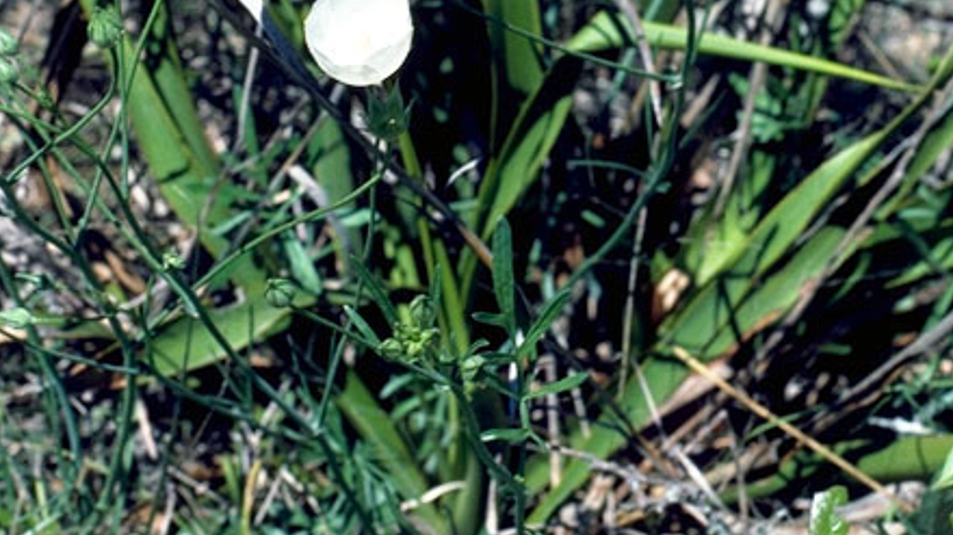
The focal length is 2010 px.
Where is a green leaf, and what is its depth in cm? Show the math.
Pixel: (730, 50)
Endpoints: (583, 29), (917, 89)
Apparent span = sqrt((917 - 583)^2 + (89 - 29)^2) = 339 px
Physical span ≈ 11.7 cm
Distance = focal length * physical span / apparent span = 2010 * 11.7 / 339 = 69.4 cm
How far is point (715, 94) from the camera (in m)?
0.778
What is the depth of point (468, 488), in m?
0.690
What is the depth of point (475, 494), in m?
0.693
